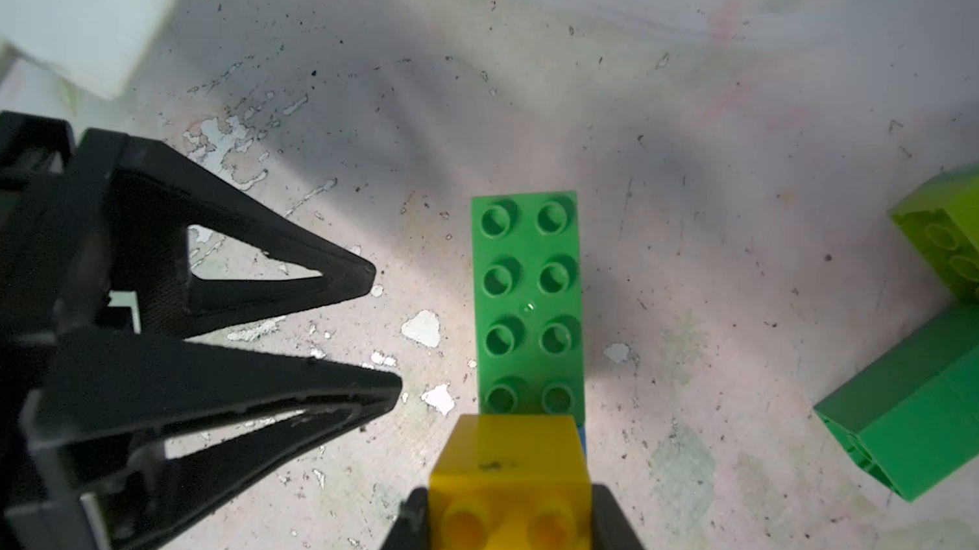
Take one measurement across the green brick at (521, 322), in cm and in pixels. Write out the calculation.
Actual size ≈ 3.1 cm
Opposite edges: (475, 324), (582, 320)
Size in the image = sqrt((582 - 475)^2 + (324 - 320)^2) = 107 px
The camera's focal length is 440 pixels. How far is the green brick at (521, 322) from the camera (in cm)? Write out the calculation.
Distance = focal length * actual size / size in the image = 440 * 3.1 / 107 = 12.7 cm
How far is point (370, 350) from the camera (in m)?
0.239
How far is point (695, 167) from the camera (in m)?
0.219
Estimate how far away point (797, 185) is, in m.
0.213
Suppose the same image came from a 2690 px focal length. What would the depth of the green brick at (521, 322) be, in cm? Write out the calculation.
Distance = focal length * actual size / size in the image = 2690 * 3.1 / 107 = 77.9 cm
